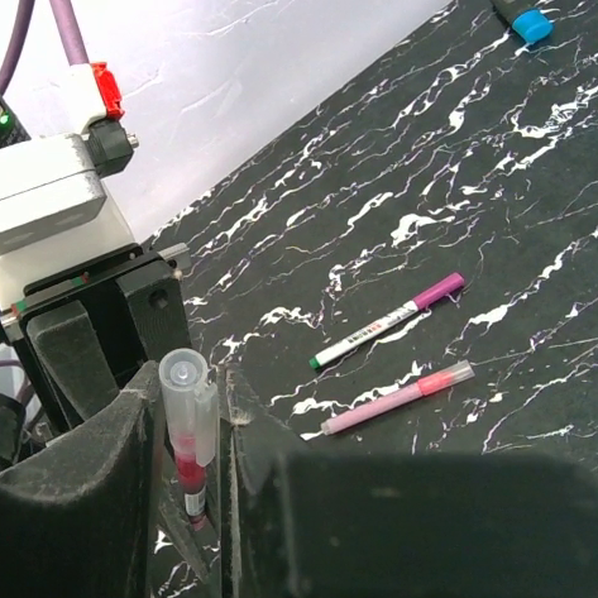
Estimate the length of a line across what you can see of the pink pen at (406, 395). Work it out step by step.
Physical span ~ 12.0 cm
Endpoints: (323, 432), (471, 367)
Span in pixels = sqrt((471 - 323)**2 + (432 - 367)**2) = 162 px
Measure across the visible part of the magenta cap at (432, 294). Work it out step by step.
Physical span ~ 4.1 cm
Endpoints: (416, 304), (462, 277)
Span in pixels = sqrt((462 - 416)**2 + (304 - 277)**2) = 53 px
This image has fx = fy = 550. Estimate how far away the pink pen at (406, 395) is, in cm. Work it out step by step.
Distance from the camera = focal length * physical span / span in pixels = 550 * 12.0 / 162 = 40.7 cm
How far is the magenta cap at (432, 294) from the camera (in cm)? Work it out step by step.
Distance from the camera = focal length * physical span / span in pixels = 550 * 4.1 / 53 = 42.5 cm
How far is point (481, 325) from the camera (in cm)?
41.9
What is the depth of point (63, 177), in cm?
16.9
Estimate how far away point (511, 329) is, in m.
0.41
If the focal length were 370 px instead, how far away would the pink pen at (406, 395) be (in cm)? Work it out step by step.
Distance from the camera = focal length * physical span / span in pixels = 370 * 12.0 / 162 = 27.4 cm
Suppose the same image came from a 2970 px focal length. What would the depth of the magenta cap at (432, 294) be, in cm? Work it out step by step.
Distance from the camera = focal length * physical span / span in pixels = 2970 * 4.1 / 53 = 229.8 cm
